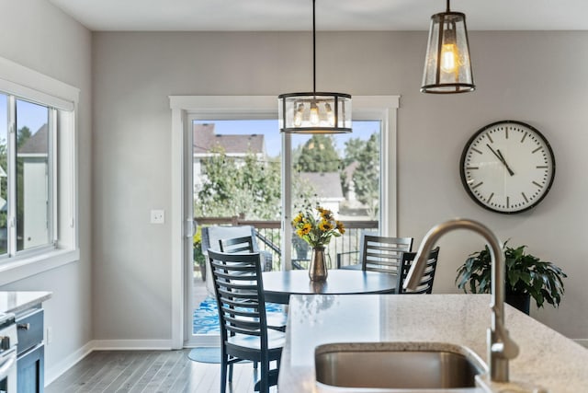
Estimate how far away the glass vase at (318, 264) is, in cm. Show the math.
Edges: (318, 246), (318, 282)
Real span: about 23.8 cm
Apparent span = 282 - 246 = 36 px
Focal length: about 620 px
Distance = focal length * real span / apparent span = 620 * 23.8 / 36 = 409.9 cm
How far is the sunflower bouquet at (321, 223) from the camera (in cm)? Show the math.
Edges: (299, 211), (328, 243)
Real span: about 28.4 cm
Apparent span = sqrt((328 - 299)^2 + (243 - 211)^2) = 43 px
Distance = focal length * real span / apparent span = 620 * 28.4 / 43 = 409.5 cm
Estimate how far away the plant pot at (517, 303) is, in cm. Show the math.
Edges: (505, 301), (530, 301)
Real span: about 19.1 cm
Apparent span = 530 - 505 = 25 px
Distance = focal length * real span / apparent span = 620 * 19.1 / 25 = 473.7 cm
